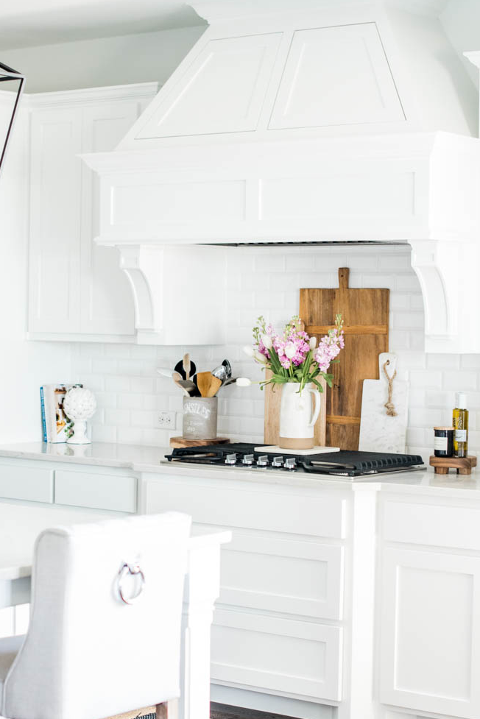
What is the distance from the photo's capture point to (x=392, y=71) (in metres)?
4.77

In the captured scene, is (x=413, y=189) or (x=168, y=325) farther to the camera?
(x=168, y=325)

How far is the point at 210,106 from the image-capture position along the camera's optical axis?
5.17m

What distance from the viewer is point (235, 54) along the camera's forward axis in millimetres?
5196

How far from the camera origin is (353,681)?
4.69 metres

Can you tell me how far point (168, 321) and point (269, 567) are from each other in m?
1.18

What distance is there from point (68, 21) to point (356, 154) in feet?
5.36

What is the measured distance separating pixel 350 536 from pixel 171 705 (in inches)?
63.9

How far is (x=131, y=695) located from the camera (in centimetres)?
302

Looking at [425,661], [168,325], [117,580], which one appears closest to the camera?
[117,580]

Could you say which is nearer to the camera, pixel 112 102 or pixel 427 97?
pixel 427 97

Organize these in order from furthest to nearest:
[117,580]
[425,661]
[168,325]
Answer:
[168,325] > [425,661] > [117,580]

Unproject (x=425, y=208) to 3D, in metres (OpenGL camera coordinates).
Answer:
(0.63, 0.52, -4.61)

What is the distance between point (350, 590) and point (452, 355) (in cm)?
105

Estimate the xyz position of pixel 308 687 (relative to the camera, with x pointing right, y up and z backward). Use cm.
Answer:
(24, -118, -479)

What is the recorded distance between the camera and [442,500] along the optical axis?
458 centimetres

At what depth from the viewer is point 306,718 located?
4.88m

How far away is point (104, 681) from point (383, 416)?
8.30 ft

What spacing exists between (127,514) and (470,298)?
158cm

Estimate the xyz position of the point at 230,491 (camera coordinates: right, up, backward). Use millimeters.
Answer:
(-37, -494, -4983)

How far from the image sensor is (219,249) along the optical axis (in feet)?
18.3

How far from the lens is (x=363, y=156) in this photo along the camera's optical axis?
4.72m

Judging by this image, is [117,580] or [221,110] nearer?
[117,580]
